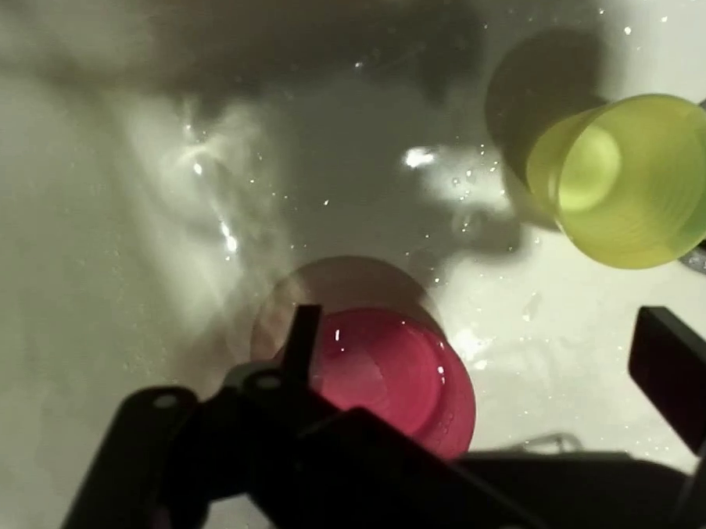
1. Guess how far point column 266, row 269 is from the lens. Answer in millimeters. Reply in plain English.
Approximately 347 mm.
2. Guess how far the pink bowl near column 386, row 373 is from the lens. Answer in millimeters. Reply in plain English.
Approximately 335 mm.
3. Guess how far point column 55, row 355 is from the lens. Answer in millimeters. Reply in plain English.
Approximately 250 mm.
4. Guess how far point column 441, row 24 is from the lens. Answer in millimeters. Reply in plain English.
Approximately 307 mm.
